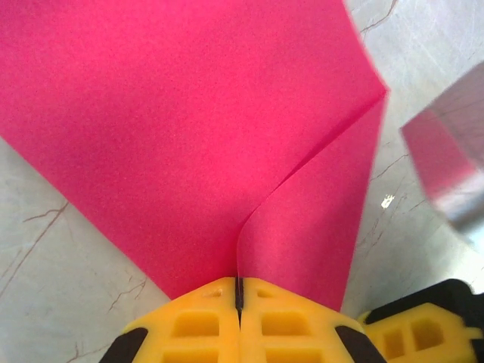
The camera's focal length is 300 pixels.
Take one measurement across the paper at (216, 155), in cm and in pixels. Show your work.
Real span: about 10.9 cm
Edge pixels: (20, 155), (373, 155)
Apparent span = 373 - 20 = 353 px
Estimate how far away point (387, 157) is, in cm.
11.5
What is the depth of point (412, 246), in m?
0.130
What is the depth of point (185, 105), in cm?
7.9
